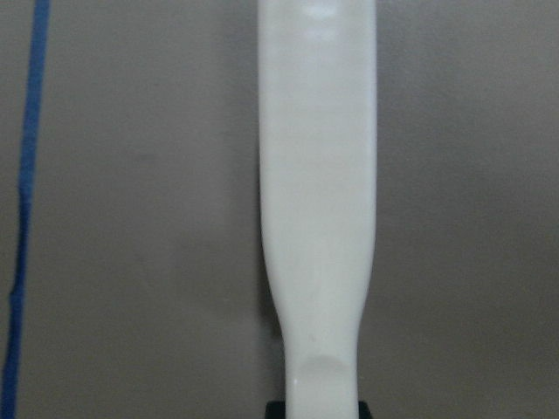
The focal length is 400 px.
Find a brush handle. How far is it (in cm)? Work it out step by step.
Position in the image: (317, 56)
Endpoints: (262, 209), (374, 208)
Span in the image = sqrt((374 - 262)^2 + (209 - 208)^2) = 112 px
Physical span ≈ 4.3 cm
Distance = focal length * physical span / span in the image = 400 * 4.3 / 112 = 15.4 cm
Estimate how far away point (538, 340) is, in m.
0.210
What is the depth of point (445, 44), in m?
0.213
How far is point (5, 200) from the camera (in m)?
0.238
